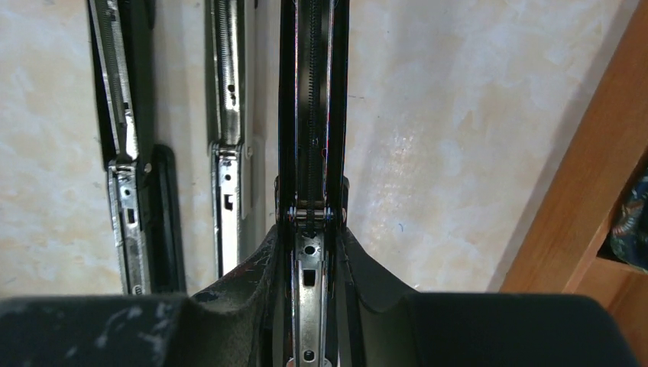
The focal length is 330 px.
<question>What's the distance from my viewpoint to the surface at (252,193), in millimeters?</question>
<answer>I'd say 213 millimeters.</answer>
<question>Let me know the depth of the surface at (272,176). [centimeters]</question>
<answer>Somewhere near 22.2 centimeters.</answer>
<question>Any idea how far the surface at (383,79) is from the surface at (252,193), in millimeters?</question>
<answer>Close to 108 millimeters.</answer>
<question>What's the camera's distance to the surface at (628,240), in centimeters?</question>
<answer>The depth is 17.1 centimeters.</answer>
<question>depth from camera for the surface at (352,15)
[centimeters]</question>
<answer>It's roughly 18.9 centimeters from the lens.</answer>
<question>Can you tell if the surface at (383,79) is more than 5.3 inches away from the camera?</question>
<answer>yes</answer>
